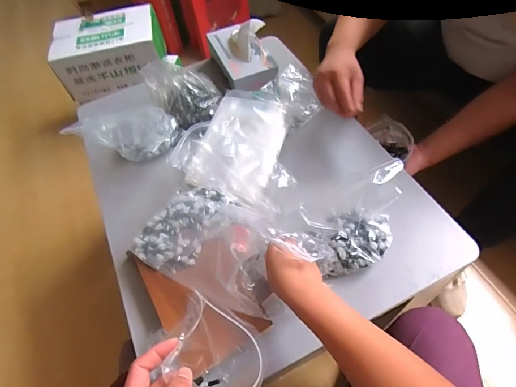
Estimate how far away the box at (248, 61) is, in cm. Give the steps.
Endpoints: (233, 24), (255, 90)
Real size ≈ 17.1 cm
Size in the image = sqrt((255 - 233)^2 + (90 - 24)^2) = 70 px
Focal length ≈ 340 px
Distance from the camera = focal length * real size / size in the image = 340 * 17.1 / 70 = 83.1 cm
